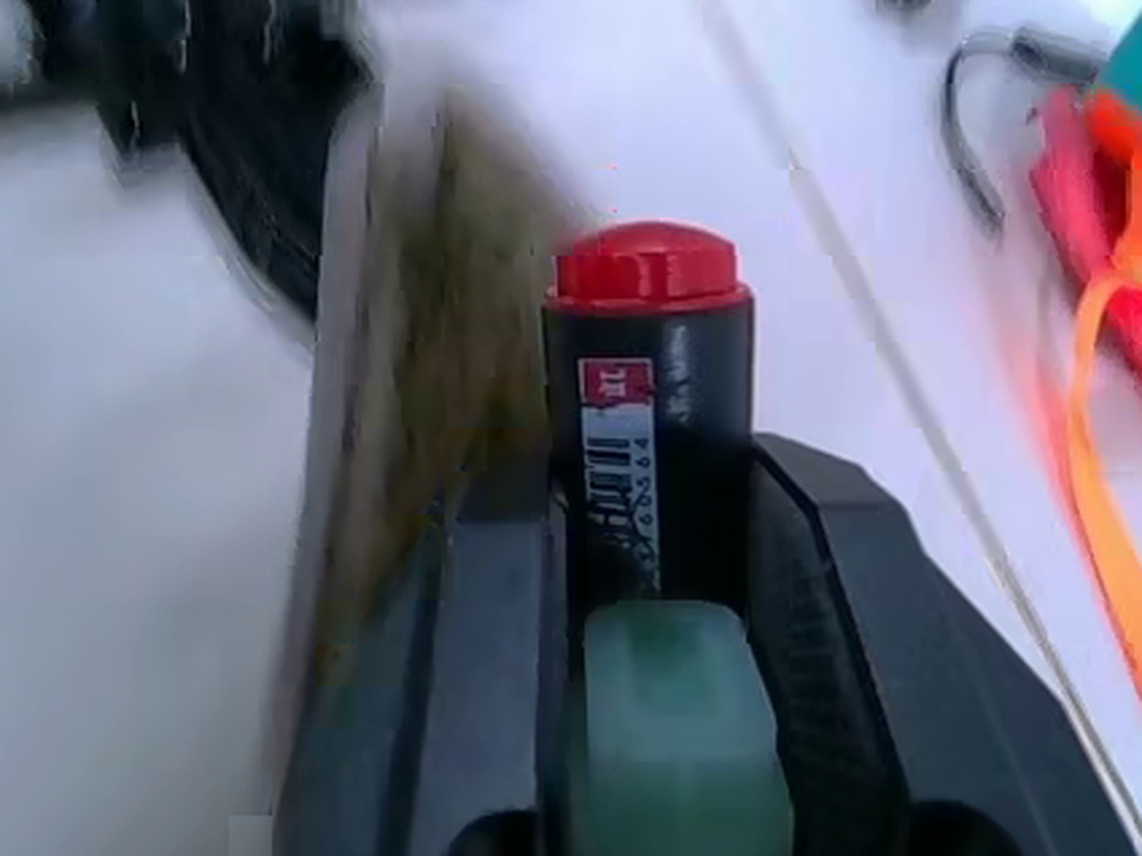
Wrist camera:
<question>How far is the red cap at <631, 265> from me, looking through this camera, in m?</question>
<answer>0.089</answer>
